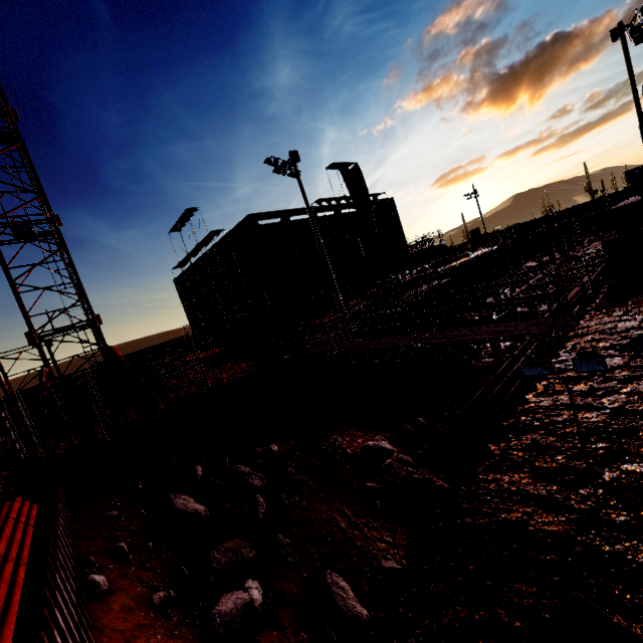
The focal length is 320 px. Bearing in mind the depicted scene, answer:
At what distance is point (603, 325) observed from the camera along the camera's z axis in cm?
716

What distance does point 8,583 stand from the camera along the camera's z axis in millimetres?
4086

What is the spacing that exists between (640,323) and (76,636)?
11607mm

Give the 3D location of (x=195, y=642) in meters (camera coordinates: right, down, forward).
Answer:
(-2.66, 6.77, 6.79)

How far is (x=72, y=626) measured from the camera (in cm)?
505

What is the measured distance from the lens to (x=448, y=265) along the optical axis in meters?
46.5

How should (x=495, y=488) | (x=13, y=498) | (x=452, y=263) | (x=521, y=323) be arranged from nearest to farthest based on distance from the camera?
(x=495, y=488) → (x=13, y=498) → (x=521, y=323) → (x=452, y=263)

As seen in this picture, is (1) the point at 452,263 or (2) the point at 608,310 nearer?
(2) the point at 608,310

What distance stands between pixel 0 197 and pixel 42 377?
9526 mm

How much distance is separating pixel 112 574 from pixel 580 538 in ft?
31.9

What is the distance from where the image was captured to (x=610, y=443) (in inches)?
148

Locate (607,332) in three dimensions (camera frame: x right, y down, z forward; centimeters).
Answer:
(602, 22, 677)

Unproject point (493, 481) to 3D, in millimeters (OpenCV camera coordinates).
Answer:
(2040, 1897, 3807)

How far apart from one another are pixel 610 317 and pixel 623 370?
3141 mm

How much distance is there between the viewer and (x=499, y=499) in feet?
11.5

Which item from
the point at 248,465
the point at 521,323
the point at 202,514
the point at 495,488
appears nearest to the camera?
the point at 495,488

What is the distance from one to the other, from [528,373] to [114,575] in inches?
396

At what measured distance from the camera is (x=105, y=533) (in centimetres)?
892

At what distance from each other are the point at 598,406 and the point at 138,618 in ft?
31.8

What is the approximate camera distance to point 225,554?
8.76 metres

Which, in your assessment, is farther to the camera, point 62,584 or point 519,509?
point 62,584

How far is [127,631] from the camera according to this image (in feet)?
21.4

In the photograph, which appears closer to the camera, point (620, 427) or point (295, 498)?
point (620, 427)
